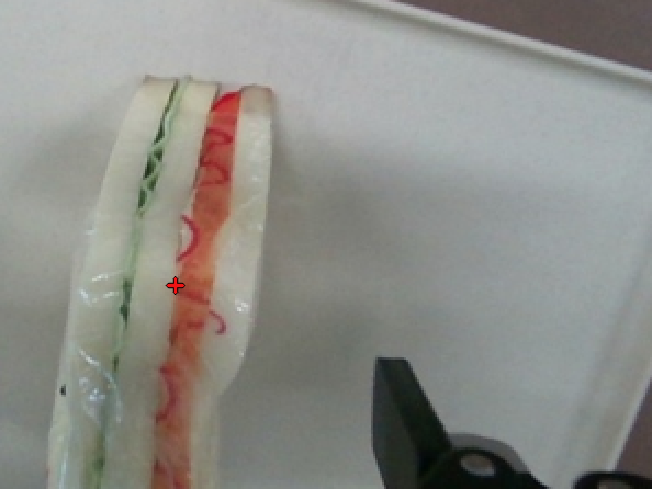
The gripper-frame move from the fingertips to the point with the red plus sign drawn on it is 0.004 m left, 0.017 m up and 0.012 m forward.
